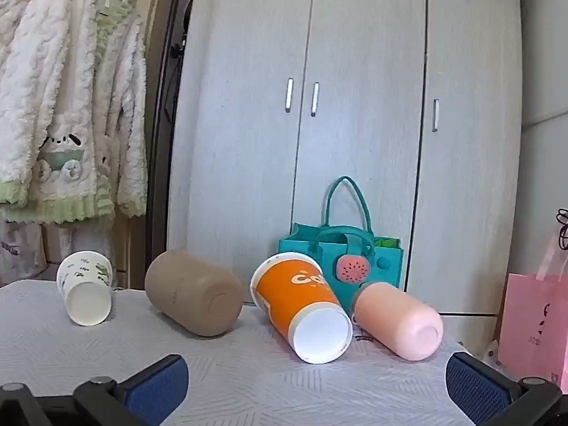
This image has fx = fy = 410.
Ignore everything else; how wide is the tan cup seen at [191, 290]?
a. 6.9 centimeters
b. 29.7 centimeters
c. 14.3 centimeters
a. 6.9 centimeters
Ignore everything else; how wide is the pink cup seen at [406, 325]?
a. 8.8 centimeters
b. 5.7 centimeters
b. 5.7 centimeters
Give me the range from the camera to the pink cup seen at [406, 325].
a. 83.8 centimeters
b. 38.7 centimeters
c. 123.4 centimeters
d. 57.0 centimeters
b. 38.7 centimeters
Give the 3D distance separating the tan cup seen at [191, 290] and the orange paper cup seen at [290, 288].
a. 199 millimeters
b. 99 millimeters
b. 99 millimeters
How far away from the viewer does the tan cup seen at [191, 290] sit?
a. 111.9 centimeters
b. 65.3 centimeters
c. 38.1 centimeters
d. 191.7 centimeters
c. 38.1 centimeters
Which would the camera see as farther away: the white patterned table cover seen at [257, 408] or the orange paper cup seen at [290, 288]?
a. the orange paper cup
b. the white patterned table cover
a. the orange paper cup
